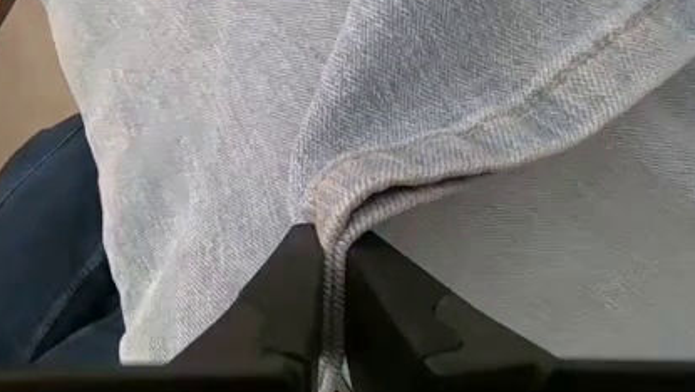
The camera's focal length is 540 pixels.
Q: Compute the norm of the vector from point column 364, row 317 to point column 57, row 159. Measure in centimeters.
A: 54.3 centimetres
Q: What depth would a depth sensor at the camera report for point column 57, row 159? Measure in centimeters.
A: 53.4 centimetres
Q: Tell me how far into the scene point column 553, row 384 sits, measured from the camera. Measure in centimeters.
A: 4.2 centimetres
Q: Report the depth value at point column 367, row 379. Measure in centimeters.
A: 8.8 centimetres
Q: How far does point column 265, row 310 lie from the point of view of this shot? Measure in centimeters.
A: 6.9 centimetres
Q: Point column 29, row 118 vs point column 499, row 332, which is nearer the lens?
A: point column 499, row 332
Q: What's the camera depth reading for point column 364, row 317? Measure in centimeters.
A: 8.7 centimetres
